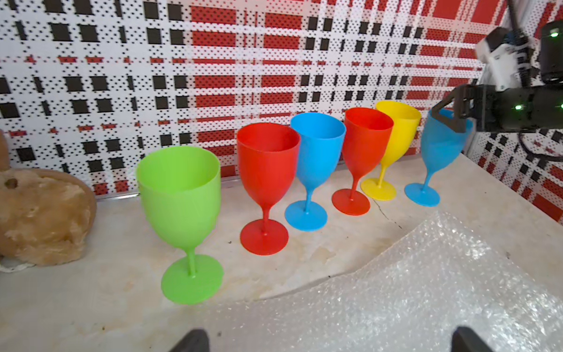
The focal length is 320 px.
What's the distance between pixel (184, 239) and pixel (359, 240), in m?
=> 0.281 metres.
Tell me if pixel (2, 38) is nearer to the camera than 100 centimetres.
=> Yes.
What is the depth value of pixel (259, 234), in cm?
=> 51.5 centimetres.
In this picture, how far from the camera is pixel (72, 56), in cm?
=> 48.6 centimetres.
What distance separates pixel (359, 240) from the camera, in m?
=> 0.518 metres.
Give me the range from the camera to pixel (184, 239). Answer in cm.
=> 37.0 centimetres.
